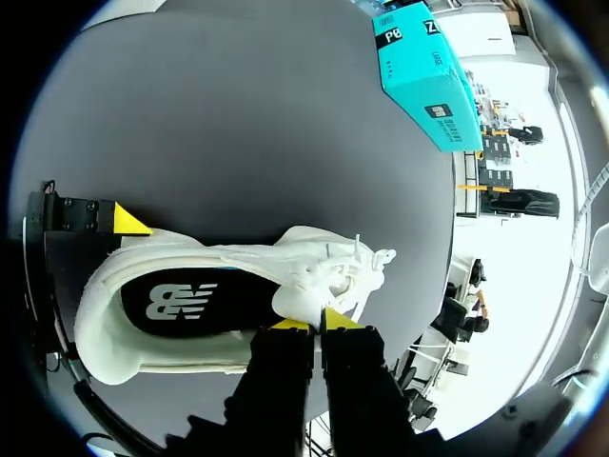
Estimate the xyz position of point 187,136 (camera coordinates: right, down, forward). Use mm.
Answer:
(-115, -86, 133)

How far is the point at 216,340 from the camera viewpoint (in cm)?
12.7

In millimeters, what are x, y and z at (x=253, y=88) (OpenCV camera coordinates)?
(-68, -153, 160)

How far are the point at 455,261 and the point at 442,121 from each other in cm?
269.7

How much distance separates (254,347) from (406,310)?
1.653ft

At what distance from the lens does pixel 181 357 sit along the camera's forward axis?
0.09 metres

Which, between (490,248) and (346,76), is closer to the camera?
(346,76)

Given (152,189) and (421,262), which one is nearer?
(152,189)

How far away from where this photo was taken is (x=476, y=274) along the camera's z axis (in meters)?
1.90

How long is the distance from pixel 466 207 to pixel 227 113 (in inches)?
123.31

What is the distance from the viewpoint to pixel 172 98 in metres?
0.11

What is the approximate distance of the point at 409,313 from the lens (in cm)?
49.4

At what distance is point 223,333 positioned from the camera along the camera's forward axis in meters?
0.14

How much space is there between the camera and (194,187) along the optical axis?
0.479ft

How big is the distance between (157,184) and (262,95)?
5.38 inches

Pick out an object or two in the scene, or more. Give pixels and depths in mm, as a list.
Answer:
- tongue (305, 300): 103 mm

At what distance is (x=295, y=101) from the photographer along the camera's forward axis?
0.20 meters

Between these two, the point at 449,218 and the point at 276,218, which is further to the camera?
the point at 449,218
